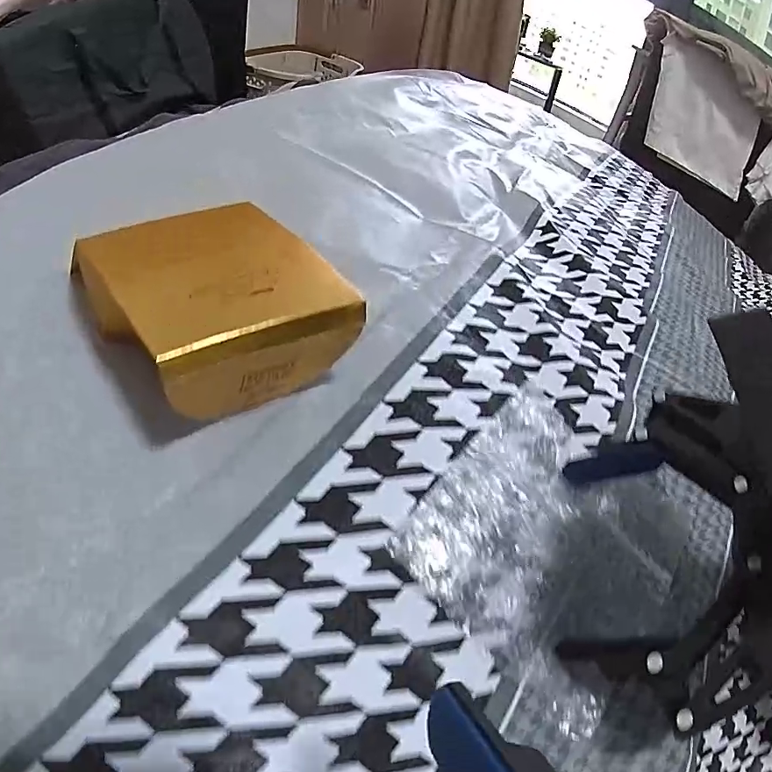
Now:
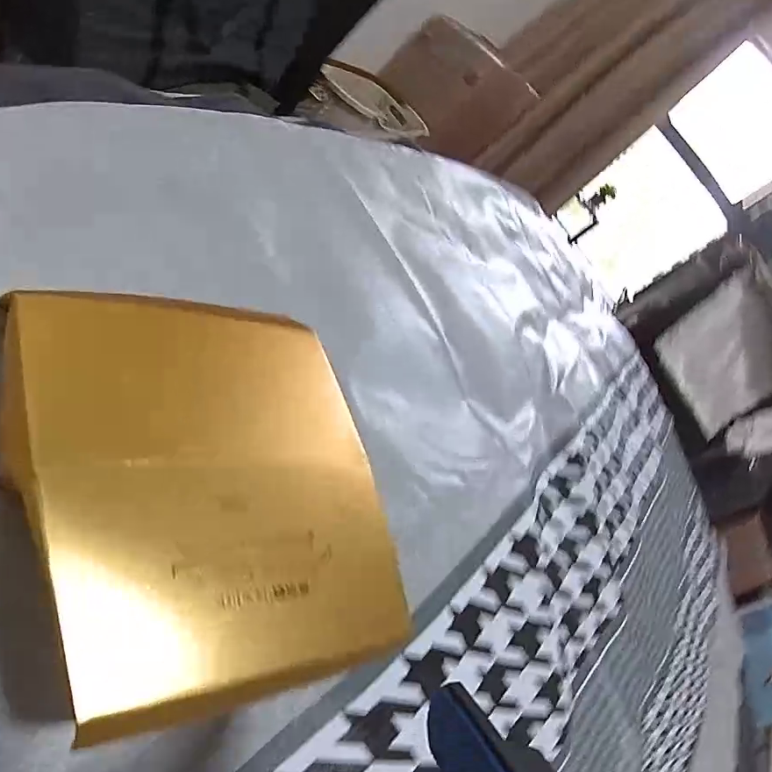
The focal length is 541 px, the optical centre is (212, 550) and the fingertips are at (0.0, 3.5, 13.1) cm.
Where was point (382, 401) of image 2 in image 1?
[346, 237]
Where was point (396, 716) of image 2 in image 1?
[430, 398]
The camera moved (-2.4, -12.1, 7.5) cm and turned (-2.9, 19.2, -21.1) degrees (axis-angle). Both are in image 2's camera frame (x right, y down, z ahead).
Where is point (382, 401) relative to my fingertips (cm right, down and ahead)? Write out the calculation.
Match in image 1: (346, 237)
Lens distortion: too large to triangulate
Estimated depth ≈ 23.1 cm
Right of the camera ≈ 7.8 cm
Down from the camera ≈ -6.8 cm
From the fingertips = (right, down, depth) − fingertips = (7.8, -6.8, 23.1) − (0.0, 3.5, 13.1) = (7.8, -10.3, 10.0) cm
Would closing now pinch that exact spot? no
